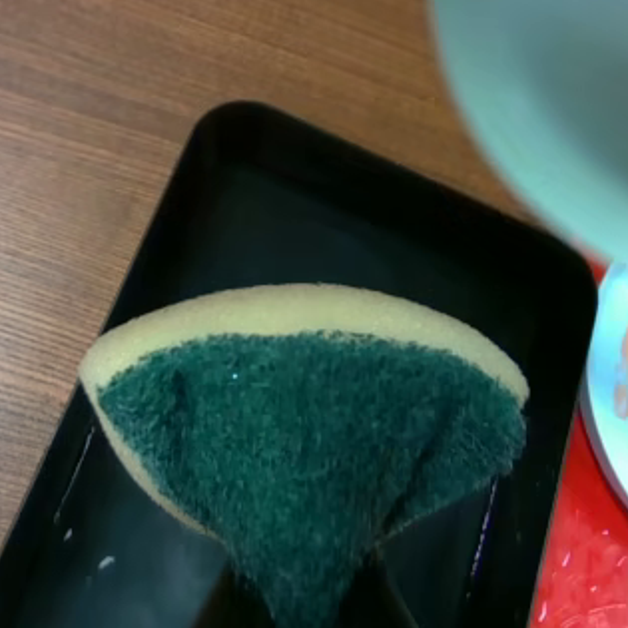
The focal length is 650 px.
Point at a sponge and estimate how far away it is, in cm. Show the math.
Pixel: (310, 405)
Edge pixels: (194, 527), (451, 319)
Apparent span = sqrt((451 - 194)^2 + (527 - 319)^2) = 331 px
Actual span ≈ 4.1 cm
Distance from the camera = focal length * actual span / apparent span = 650 * 4.1 / 331 = 8.1 cm
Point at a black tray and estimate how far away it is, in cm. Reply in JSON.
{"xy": [292, 208], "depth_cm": 29.8}
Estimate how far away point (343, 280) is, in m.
0.296
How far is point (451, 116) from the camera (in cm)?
33.5
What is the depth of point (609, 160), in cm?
18.0
